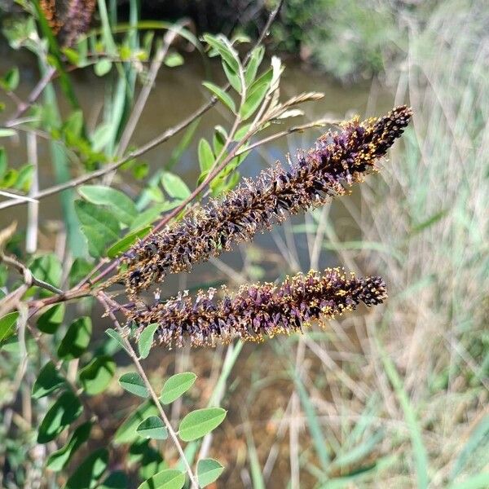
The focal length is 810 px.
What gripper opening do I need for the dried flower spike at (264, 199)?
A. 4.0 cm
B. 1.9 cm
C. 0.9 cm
B
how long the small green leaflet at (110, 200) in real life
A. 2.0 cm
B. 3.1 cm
B
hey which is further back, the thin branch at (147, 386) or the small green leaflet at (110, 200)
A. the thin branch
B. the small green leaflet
B
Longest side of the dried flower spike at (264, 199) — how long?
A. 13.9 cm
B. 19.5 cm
A
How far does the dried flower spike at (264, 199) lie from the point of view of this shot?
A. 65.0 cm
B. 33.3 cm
B
